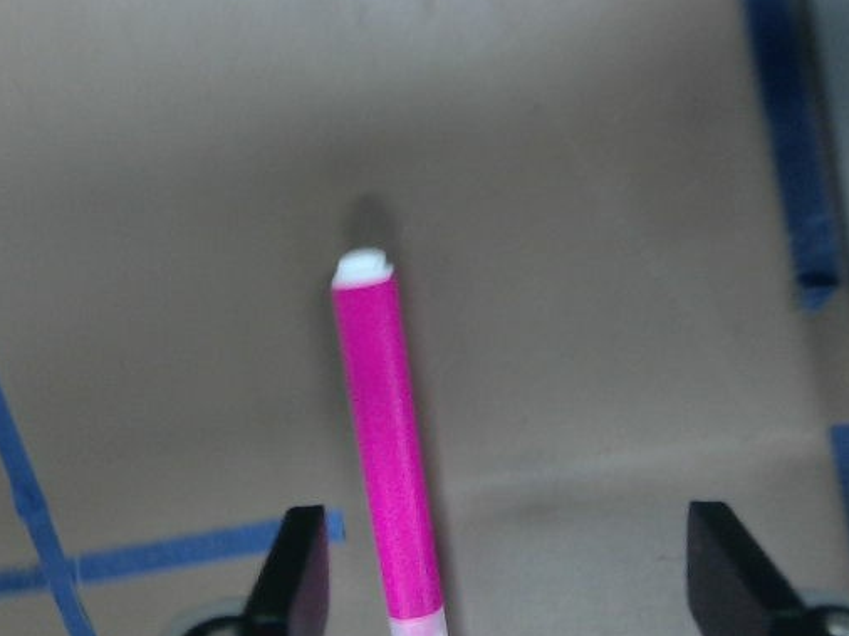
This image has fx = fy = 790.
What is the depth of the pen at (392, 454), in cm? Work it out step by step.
Actual size ≈ 1.8 cm
Edges: (359, 459), (420, 450)
Size in the image = sqrt((420 - 359)^2 + (459 - 450)^2) = 62 px
Distance from the camera = focal length * actual size / size in the image = 790 * 1.8 / 62 = 22.9 cm
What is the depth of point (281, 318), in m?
0.222
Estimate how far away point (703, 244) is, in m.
0.196
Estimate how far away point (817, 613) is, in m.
0.110
